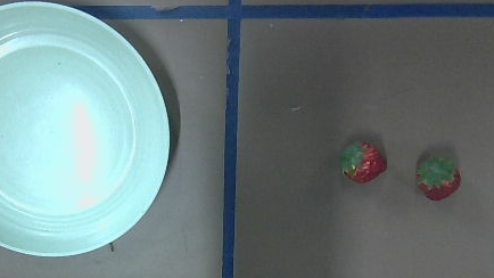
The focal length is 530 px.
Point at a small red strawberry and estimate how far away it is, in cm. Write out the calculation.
Pixel: (363, 163)
Opposite edges: (343, 174), (377, 150)
Apparent size = √((377 − 343)² + (174 − 150)²) = 42 px
Physical size ≈ 3.0 cm
Distance = focal length × physical size / apparent size = 530 × 3.0 / 42 = 37.9 cm
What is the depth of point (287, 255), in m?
0.460
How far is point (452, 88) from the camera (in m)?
0.416
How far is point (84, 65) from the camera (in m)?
0.414
